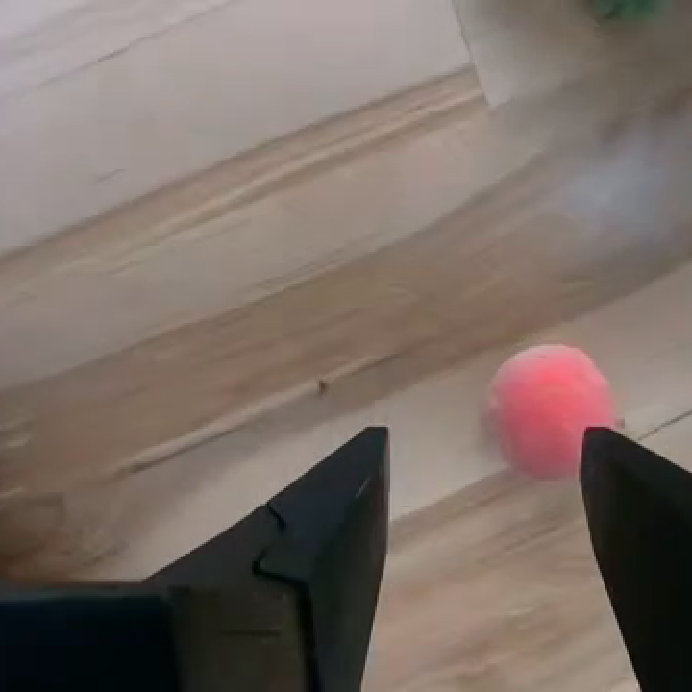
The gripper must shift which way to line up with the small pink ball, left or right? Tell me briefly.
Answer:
Easy: right.
